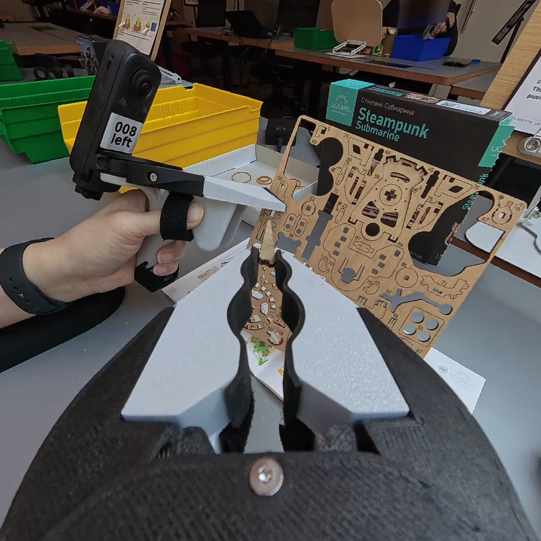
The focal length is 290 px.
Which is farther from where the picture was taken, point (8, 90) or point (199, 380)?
point (8, 90)

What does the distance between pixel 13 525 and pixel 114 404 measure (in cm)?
2.3

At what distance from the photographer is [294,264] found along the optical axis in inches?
4.69

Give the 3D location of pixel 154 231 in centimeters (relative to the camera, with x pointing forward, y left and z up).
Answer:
(23.1, 9.2, 3.0)

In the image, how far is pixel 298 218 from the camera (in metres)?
0.232

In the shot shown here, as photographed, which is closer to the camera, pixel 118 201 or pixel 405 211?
pixel 405 211

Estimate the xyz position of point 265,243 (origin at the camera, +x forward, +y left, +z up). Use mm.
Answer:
(154, 3, 14)

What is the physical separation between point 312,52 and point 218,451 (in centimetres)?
228.1

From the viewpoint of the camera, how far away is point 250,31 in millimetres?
2141

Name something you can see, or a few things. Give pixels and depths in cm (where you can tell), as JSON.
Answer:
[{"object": "black kit box", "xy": [411, 125], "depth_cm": 30.7}, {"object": "yellow bin", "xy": [187, 118]}]

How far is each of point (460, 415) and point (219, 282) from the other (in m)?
0.081

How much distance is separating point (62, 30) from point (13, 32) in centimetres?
26.7

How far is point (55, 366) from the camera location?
26.0 centimetres

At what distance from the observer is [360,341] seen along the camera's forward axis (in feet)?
0.267

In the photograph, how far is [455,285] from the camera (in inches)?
8.18

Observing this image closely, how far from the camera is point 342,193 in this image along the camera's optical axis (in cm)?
22.0

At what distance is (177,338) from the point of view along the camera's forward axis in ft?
0.274
